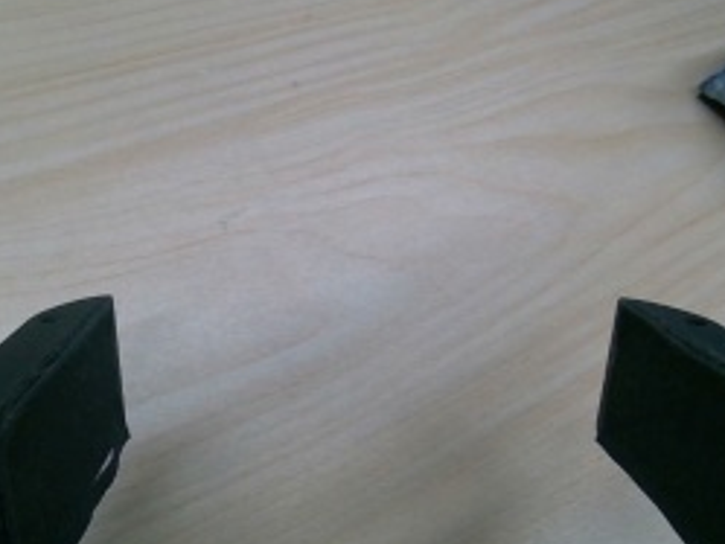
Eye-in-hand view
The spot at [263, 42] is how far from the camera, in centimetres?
Approx. 16.8 centimetres.
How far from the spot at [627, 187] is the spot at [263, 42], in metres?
Approx. 0.099 metres.
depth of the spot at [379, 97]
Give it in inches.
Approx. 6.4 inches.
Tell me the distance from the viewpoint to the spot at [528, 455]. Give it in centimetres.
Approx. 11.9 centimetres.
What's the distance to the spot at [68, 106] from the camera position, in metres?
Approx. 0.146 metres.
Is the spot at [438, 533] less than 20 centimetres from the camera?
Yes.
